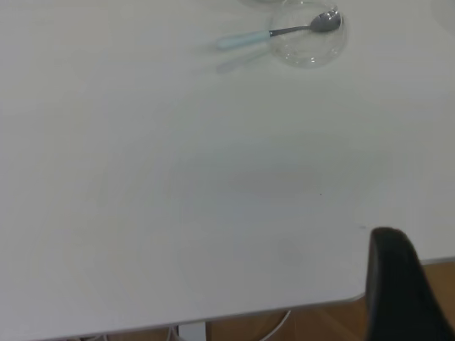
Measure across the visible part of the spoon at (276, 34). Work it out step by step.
Real span ≈ 13.7 cm
Endpoints: (222, 48), (341, 18)
Span in pixels = √((341 − 222)² + (48 − 18)²) = 123 px
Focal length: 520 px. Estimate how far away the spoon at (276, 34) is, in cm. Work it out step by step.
Depth = focal length × real span / span in pixels = 520 × 13.7 / 123 = 57.9 cm
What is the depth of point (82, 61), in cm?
56.8
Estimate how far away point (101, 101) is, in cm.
54.5
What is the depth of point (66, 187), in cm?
50.6
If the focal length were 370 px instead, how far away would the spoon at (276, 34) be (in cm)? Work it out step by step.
Depth = focal length × real span / span in pixels = 370 × 13.7 / 123 = 41.2 cm
